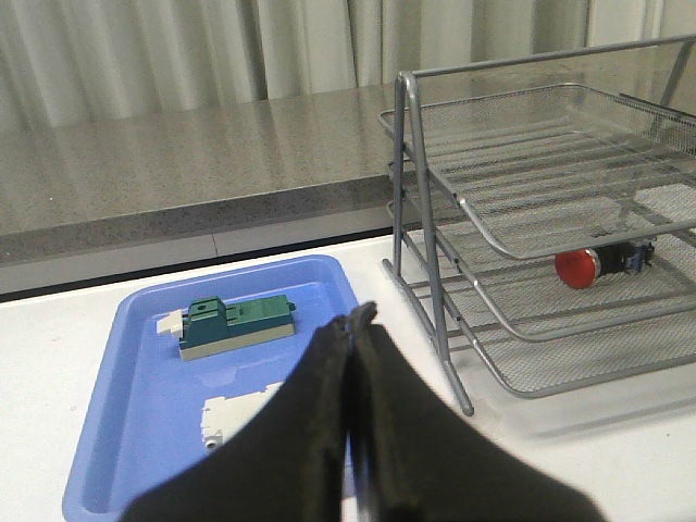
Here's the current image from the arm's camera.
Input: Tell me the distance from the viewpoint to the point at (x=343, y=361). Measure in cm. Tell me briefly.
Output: The point at (x=343, y=361) has a depth from the camera of 10.2 centimeters.
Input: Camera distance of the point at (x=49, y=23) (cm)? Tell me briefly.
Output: In this image, the depth of the point at (x=49, y=23) is roughly 112.3 centimeters.
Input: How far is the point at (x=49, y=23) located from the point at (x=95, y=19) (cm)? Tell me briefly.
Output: The estimated distance from the point at (x=95, y=19) to the point at (x=49, y=23) is 10.8 centimeters.
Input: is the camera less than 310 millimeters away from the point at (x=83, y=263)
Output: no
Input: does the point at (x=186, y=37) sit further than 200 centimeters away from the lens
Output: no
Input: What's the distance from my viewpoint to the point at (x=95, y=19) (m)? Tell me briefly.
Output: Looking through the camera, the point at (x=95, y=19) is about 1.103 meters away.
